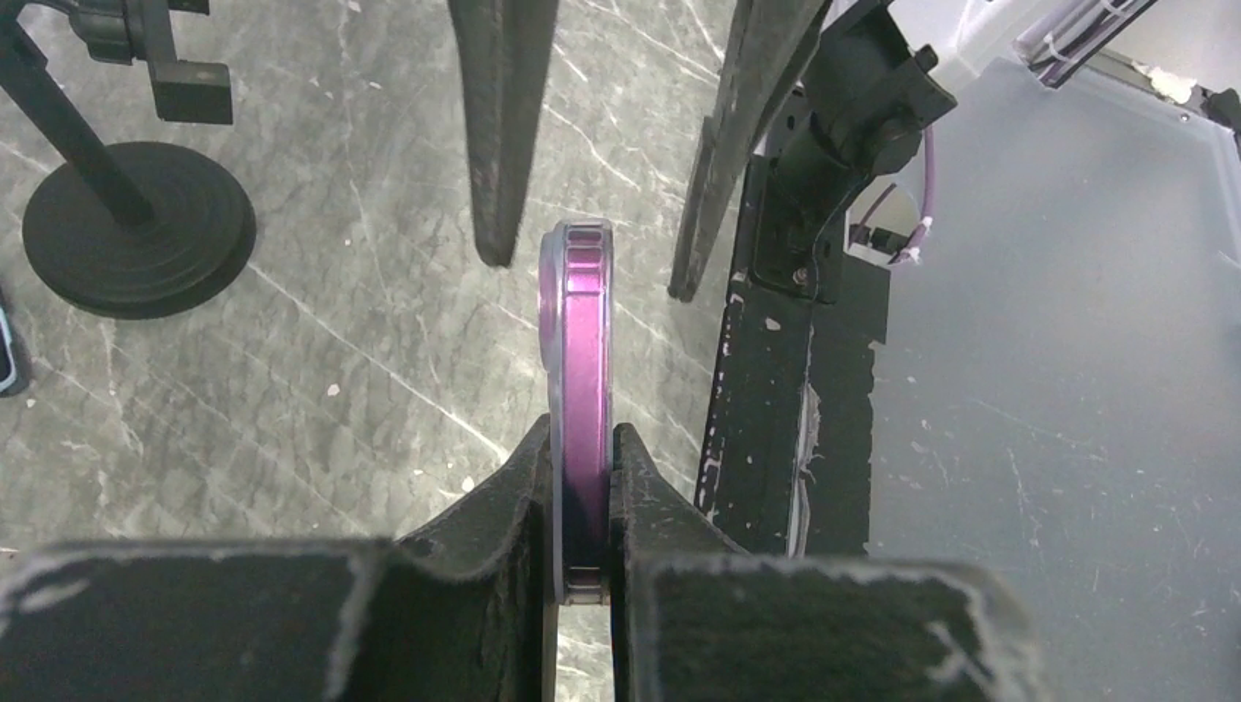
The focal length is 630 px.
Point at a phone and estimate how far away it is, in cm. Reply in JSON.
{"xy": [581, 337], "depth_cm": 10.7}
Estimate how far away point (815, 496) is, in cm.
40.4
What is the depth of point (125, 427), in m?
0.33
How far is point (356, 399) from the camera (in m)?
0.36
